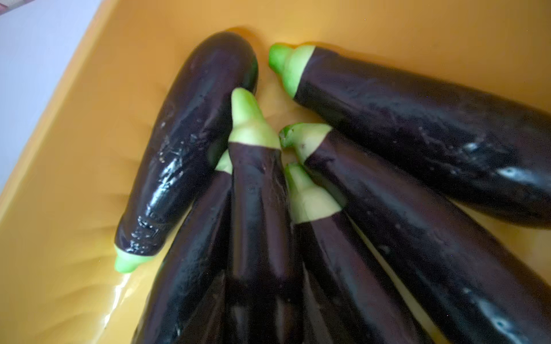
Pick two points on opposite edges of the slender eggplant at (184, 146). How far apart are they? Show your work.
Actual span ~ 15.4 cm
Edge pixels: (123, 272), (238, 35)
Apparent span = sqrt((238 - 123)**2 + (272 - 35)**2) = 263 px
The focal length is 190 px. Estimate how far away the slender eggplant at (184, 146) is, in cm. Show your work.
Depth = focal length * actual span / apparent span = 190 * 15.4 / 263 = 11.1 cm
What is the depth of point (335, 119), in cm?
10.2
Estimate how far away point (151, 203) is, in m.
0.106
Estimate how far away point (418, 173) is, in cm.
8.8
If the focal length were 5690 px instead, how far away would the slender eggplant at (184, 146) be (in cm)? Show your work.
Depth = focal length * actual span / apparent span = 5690 * 15.4 / 263 = 333.2 cm
